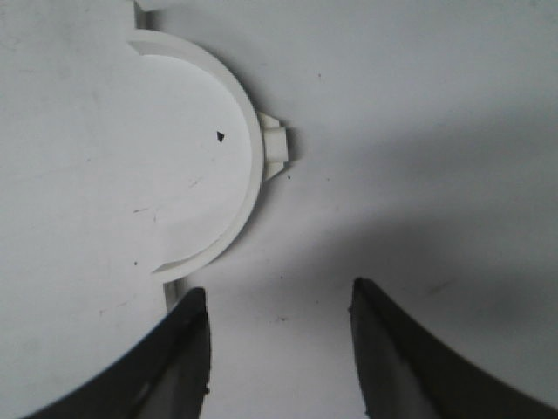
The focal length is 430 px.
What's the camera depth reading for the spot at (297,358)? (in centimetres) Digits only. 23.4
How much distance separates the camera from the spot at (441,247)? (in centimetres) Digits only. 23.3
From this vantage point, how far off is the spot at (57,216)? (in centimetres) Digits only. 23.5
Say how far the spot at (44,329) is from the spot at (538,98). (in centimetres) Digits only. 29.5
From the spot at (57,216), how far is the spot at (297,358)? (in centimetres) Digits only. 15.2
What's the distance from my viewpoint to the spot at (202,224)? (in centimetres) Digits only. 23.5
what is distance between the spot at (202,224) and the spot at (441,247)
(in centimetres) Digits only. 13.0
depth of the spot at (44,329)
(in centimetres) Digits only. 23.5
